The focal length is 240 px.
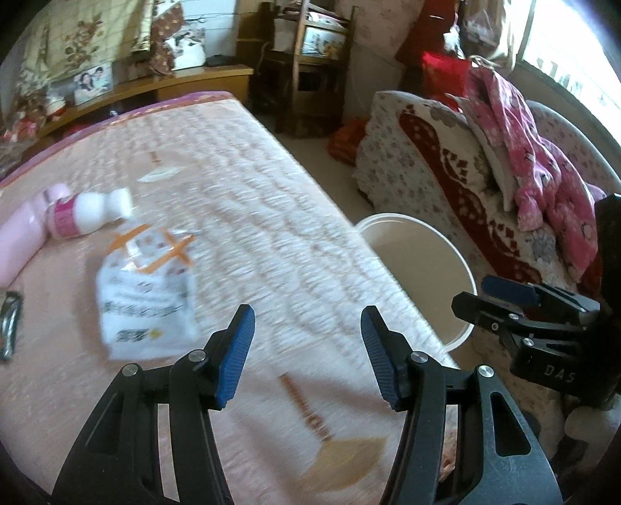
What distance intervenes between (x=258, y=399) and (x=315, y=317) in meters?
0.082

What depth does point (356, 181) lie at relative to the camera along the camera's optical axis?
3.406 feet

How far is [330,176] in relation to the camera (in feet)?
3.657

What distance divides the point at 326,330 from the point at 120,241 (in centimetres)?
18.4

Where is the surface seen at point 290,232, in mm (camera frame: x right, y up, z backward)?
(-18, 23, -246)

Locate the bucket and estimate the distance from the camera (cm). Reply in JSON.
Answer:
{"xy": [439, 241], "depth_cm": 42.6}

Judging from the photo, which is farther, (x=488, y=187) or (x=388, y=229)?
(x=488, y=187)

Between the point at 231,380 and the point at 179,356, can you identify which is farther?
the point at 179,356

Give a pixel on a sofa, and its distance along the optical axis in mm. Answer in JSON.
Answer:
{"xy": [446, 175], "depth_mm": 580}

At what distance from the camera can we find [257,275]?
209 millimetres

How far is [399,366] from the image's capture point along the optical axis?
0.072 m

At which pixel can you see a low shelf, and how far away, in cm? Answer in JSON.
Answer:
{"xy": [175, 86], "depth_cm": 88.7}

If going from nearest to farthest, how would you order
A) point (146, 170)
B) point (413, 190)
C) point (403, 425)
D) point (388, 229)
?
point (403, 425)
point (146, 170)
point (388, 229)
point (413, 190)

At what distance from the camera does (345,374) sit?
166mm

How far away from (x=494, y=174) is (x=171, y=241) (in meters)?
0.774

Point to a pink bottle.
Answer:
(18, 237)

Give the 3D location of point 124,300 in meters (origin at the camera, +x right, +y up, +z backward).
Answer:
(-0.140, -0.035, -0.141)

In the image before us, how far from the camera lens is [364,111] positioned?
1.302 m

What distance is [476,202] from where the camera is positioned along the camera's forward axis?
0.519 meters

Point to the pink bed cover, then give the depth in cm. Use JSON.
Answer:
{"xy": [252, 202], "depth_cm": 26.5}

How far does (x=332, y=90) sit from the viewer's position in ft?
4.021

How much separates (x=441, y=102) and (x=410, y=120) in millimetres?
275

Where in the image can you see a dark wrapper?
(10,323)
